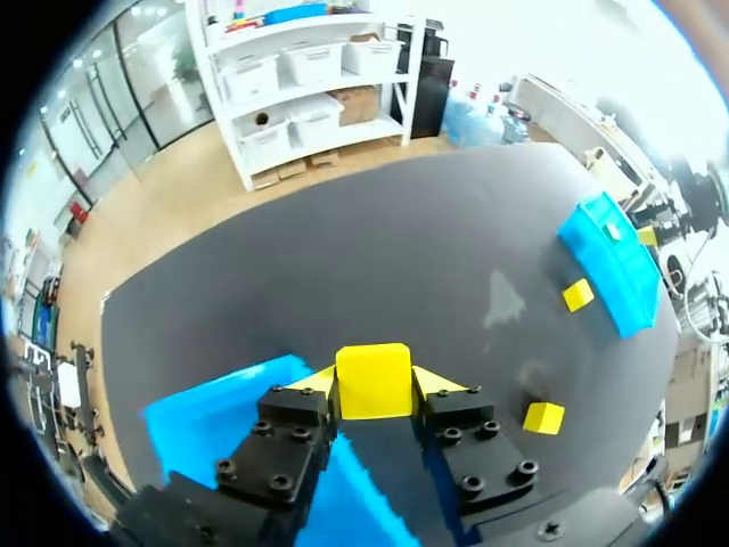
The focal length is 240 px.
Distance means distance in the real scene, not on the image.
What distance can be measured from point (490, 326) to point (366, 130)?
1.514 metres

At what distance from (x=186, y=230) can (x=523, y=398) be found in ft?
5.668

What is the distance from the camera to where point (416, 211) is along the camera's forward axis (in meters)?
0.300

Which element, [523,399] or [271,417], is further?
[523,399]

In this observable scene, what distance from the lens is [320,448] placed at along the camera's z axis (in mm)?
65

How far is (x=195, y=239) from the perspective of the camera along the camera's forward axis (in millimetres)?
270

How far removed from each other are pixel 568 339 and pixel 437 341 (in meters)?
0.187

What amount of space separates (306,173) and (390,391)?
1524mm

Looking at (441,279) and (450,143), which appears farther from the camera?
(450,143)

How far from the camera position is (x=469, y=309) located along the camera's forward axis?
0.794 feet

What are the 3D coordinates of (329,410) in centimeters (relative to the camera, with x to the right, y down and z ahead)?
(-1.8, 5.3, 8.4)

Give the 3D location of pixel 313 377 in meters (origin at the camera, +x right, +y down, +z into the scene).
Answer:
(-0.027, 0.044, 0.097)

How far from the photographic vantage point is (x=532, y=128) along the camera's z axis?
1909mm

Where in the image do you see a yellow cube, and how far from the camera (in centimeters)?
[375, 377], 9.9 centimeters

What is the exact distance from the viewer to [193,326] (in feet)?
0.712

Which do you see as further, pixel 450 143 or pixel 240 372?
pixel 450 143

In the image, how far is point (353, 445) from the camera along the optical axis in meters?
0.179

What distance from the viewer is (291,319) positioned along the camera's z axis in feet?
0.754
